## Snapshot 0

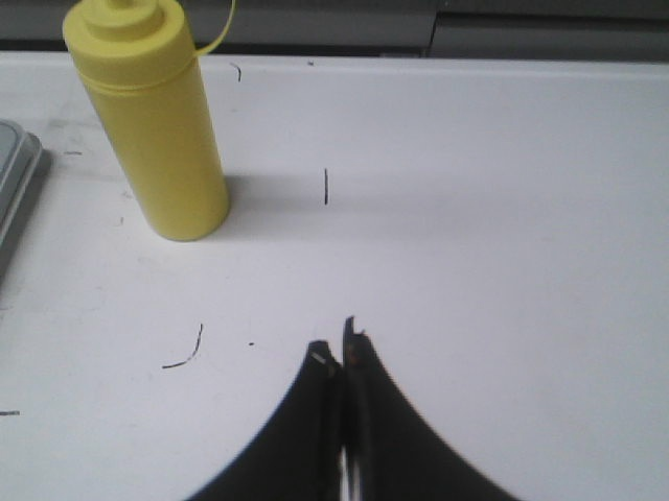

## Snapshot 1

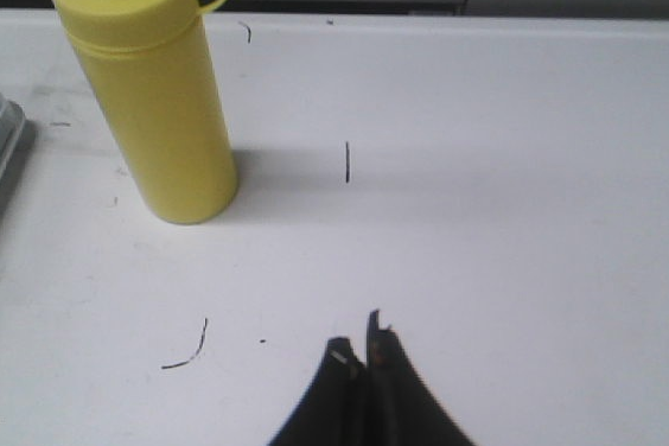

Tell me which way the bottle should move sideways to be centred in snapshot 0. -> right
